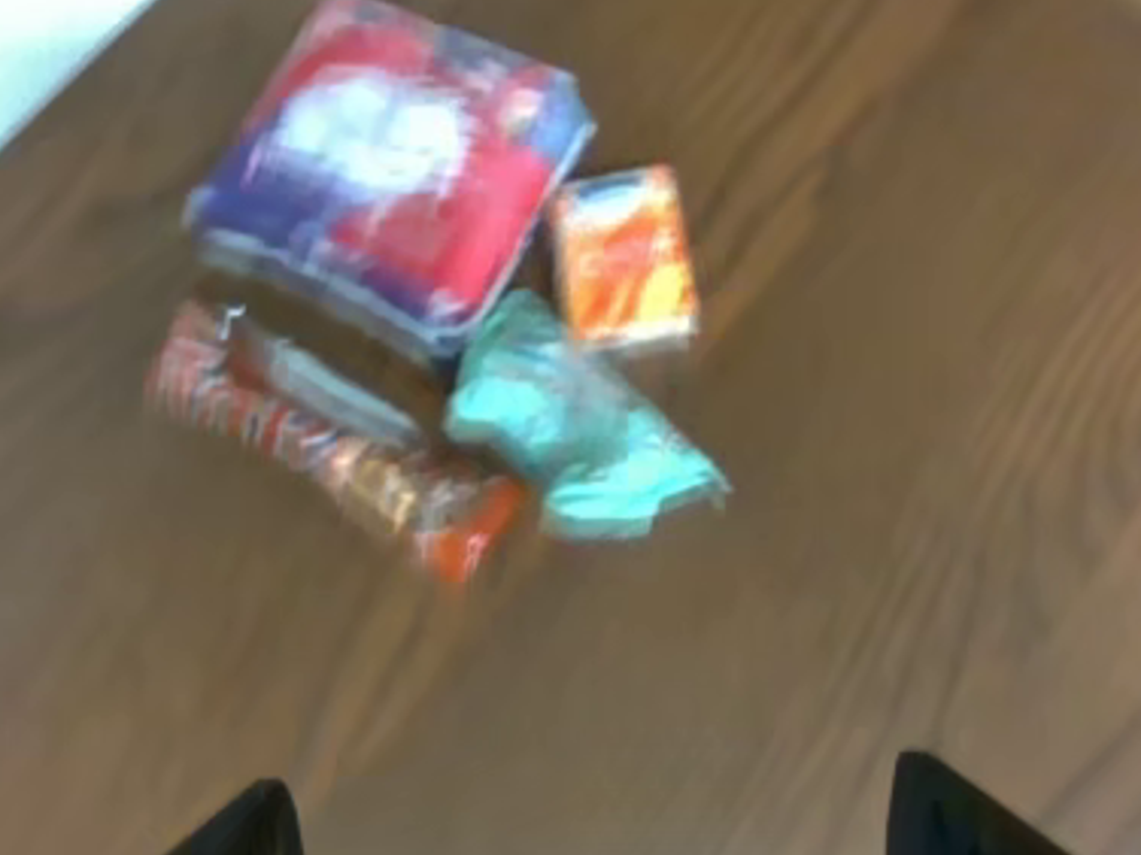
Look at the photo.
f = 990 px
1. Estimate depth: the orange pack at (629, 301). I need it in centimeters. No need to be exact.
About 42 centimeters from the camera.
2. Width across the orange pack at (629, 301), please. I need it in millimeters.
The orange pack at (629, 301): about 55 millimeters.
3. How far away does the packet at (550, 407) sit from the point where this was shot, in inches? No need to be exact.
Somewhere near 16 inches.
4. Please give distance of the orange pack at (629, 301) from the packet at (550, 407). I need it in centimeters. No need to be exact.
Roughly 6 centimeters.
